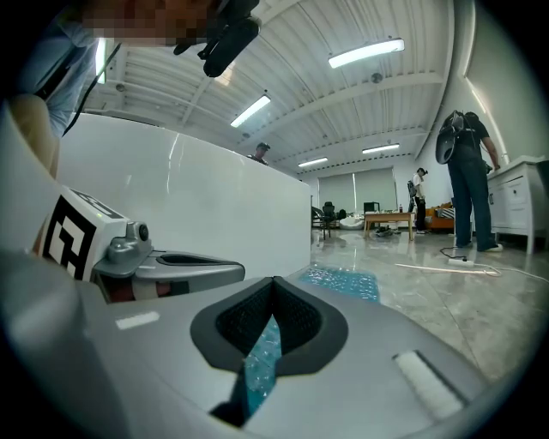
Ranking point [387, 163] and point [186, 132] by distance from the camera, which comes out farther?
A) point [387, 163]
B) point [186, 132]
A) point [387, 163]

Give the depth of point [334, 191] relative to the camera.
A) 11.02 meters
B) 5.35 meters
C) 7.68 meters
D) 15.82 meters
B) 5.35 meters

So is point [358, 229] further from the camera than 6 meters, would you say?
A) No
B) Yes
A) No

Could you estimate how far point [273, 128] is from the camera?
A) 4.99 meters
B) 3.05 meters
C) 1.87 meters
B) 3.05 meters

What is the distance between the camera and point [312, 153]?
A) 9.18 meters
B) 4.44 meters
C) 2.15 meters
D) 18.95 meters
B) 4.44 meters

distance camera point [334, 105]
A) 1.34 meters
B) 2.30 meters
B) 2.30 meters

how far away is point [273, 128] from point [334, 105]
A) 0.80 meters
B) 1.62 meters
B) 1.62 meters

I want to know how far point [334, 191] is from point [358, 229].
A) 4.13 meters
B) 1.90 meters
B) 1.90 meters

